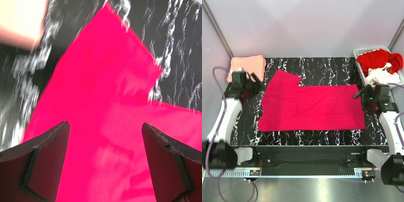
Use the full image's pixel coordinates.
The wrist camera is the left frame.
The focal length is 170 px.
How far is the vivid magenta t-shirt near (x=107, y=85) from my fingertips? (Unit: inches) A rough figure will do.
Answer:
8 inches
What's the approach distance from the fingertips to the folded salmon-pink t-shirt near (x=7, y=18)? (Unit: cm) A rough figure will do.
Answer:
16 centimetres
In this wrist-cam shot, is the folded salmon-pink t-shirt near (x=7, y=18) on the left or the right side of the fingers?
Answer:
left
